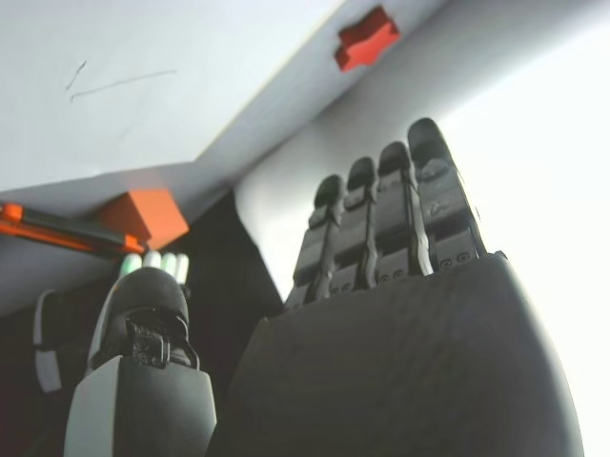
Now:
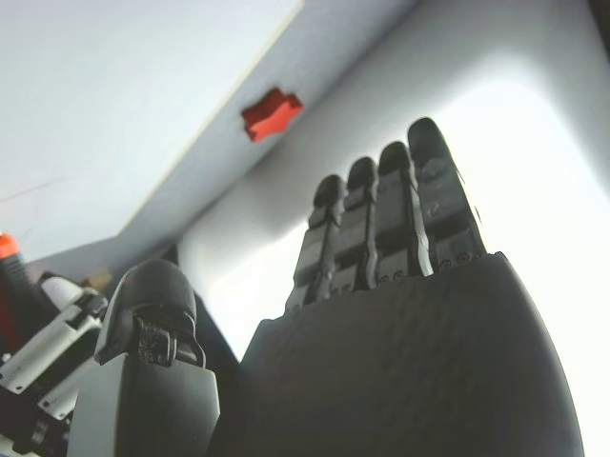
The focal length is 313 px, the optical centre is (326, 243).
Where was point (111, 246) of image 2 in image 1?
[182, 174]
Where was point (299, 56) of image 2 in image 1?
out of view
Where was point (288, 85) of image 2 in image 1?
[390, 6]
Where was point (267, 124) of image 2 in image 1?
[362, 48]
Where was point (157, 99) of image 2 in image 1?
out of view
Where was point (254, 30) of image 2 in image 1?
out of view
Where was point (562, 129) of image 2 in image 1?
out of view
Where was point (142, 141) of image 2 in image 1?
[249, 43]
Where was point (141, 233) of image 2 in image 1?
[210, 167]
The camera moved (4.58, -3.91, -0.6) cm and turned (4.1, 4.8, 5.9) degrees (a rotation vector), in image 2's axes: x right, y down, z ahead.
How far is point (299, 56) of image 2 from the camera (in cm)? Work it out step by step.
In image 1: out of view, so can't triangulate
Estimated depth ≈ 24.7 cm
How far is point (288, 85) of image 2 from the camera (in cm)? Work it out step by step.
In image 1: (390, 6)
Lens distortion: small
Corrected for the turn = (390, 6) rotated by (-4.1, -4.8, -5.9) degrees = (339, 38)
Parallax in x = 339 - 288 = 51 px
Pixels from centre = 339 - 326 = 13 px
Depth = (focal length · move right - pixels from centre · move ahead) / parallax = (313 · 4.58 - 13 · (-0.6)) / 51 = (1433.54 - (-7.8)) / 51 = 1441.34 / 51 = 28.3 cm
